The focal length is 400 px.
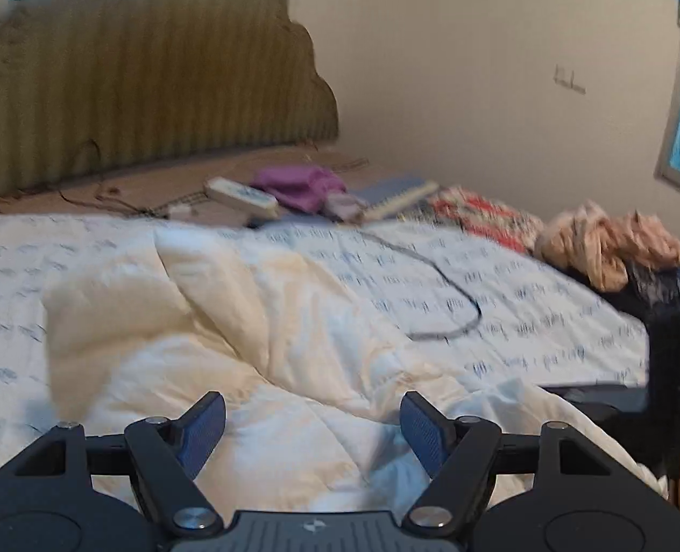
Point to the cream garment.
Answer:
(263, 333)

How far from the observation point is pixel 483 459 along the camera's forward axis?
77mm

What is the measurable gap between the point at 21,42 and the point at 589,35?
7.272ft

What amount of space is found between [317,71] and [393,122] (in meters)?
0.507

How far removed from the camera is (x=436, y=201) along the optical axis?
3.975 ft

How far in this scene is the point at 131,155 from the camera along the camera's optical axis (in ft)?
3.322

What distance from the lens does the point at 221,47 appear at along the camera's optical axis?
1.151 metres

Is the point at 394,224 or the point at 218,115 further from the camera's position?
the point at 218,115

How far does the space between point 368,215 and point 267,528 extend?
101.8 cm

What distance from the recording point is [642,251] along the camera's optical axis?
0.805m

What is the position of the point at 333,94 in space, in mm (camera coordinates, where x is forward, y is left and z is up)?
(1925, 23, 933)

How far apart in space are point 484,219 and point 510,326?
2.333 ft

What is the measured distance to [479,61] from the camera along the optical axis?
1.744 metres

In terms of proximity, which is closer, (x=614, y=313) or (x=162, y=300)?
(x=162, y=300)

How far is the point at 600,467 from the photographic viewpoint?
70 millimetres

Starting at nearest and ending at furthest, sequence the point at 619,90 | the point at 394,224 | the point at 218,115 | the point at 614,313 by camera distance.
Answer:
the point at 614,313
the point at 394,224
the point at 218,115
the point at 619,90

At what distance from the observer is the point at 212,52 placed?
1127 mm

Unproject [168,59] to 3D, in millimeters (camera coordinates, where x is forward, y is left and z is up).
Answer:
(983, 489, 649)
